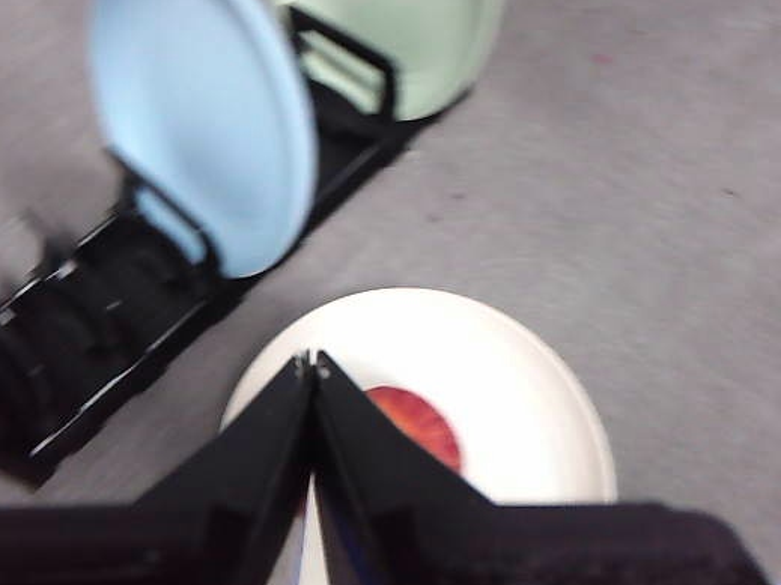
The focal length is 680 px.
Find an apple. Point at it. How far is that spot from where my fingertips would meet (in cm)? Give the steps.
Where the fingertips would meet: at (310, 373), depth ≈ 13.3 cm
Apple: at (423, 423), depth ≈ 32.8 cm
Ahead = object depth - fingertip depth = 32.8 - 13.3 = 19.5 cm
Right of the fingertips ≈ 5.4 cm
Down from the fingertips ≈ 6.3 cm
Straight-line distance = sqrt(ahead^2 + right^2 + down^2) = sqrt(19.5^2 + 5.4^2 + 6.3^2) = 21.2 cm
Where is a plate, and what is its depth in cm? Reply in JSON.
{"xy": [510, 387], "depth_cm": 37.8}
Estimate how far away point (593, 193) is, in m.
0.452
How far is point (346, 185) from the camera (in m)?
0.472
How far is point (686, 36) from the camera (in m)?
0.507
